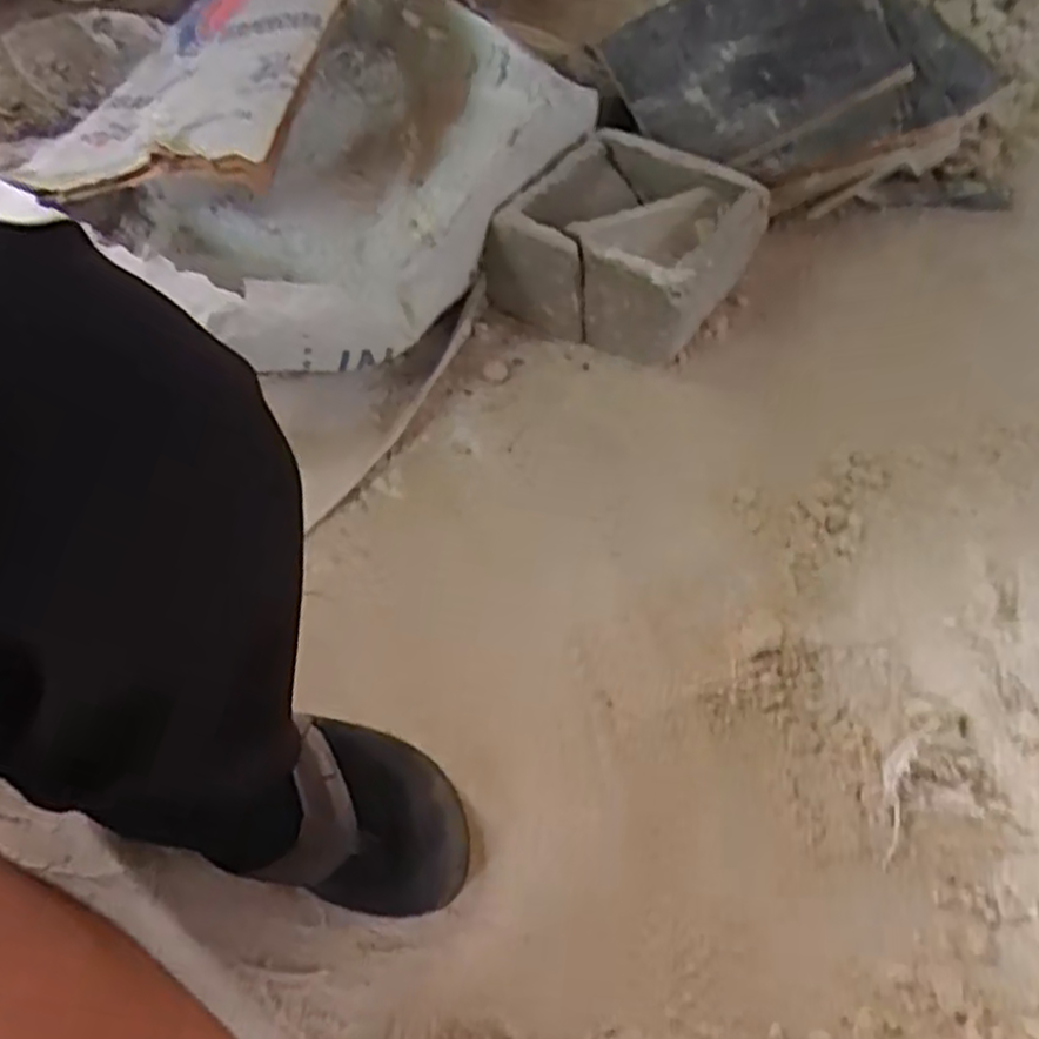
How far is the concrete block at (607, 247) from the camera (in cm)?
82.9
